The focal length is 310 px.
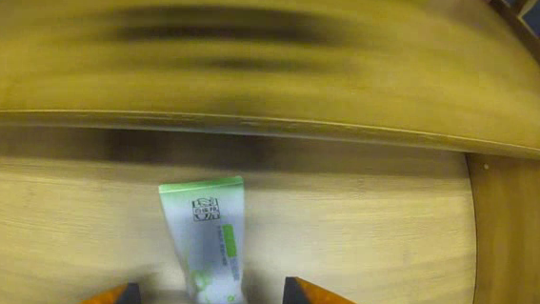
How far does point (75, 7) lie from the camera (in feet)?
0.39

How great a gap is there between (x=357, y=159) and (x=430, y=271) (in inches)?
4.96

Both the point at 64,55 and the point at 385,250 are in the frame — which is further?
the point at 385,250

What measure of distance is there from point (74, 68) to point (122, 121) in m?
0.04

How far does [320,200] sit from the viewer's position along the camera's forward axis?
21.9cm

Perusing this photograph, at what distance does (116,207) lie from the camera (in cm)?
18.7

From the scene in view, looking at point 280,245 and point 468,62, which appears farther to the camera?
point 280,245

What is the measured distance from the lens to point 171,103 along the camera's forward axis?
0.11 m

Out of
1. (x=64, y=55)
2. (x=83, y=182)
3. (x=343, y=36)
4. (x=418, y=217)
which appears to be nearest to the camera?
(x=64, y=55)

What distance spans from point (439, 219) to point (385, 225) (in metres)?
0.06

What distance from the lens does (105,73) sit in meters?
0.11

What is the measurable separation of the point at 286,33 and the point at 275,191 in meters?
0.12

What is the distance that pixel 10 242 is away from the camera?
156 mm

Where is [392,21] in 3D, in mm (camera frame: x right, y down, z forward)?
(73, -85, 155)

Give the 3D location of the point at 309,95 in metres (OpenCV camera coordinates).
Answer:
(0.016, -0.025, 0.119)

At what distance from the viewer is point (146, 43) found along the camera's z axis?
4.55 inches

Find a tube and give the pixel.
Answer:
[210, 260]

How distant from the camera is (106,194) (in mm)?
188
